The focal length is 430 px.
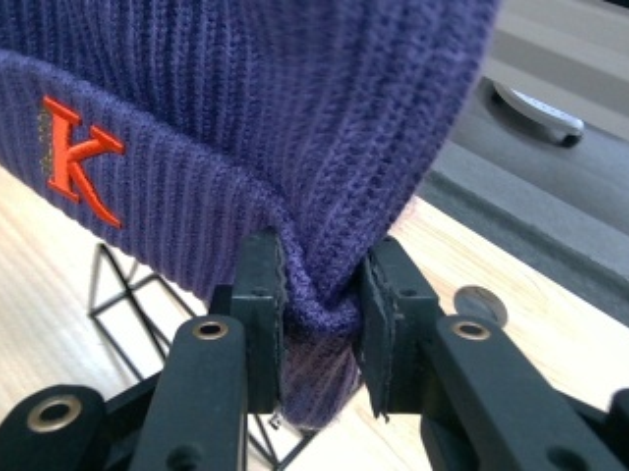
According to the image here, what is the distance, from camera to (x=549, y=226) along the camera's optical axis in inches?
52.84

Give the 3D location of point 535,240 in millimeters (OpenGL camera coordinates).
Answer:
(641, -14, -1298)

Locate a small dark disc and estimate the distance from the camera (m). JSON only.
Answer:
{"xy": [482, 305], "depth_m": 0.405}

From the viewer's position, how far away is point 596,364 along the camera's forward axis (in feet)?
1.255

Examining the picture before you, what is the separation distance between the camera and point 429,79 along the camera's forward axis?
70 millimetres

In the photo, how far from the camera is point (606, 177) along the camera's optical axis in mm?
1546

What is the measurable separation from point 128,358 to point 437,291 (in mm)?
274

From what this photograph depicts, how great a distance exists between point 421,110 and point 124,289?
13.47 inches

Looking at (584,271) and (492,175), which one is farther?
(492,175)

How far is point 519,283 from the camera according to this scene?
428mm

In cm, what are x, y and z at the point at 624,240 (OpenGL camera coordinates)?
(92.1, -1.5, -134.8)

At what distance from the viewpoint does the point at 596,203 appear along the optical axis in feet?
4.747

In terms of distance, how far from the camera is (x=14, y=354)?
0.306 metres

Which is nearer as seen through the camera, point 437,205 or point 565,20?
point 565,20

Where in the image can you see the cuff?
(160, 185)

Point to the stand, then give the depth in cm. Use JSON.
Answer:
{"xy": [130, 314], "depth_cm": 34.2}

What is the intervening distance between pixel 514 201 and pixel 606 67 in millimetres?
437

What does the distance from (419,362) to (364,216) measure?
0.028 meters

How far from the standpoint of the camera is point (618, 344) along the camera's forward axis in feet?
1.314

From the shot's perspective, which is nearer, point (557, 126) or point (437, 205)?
point (437, 205)
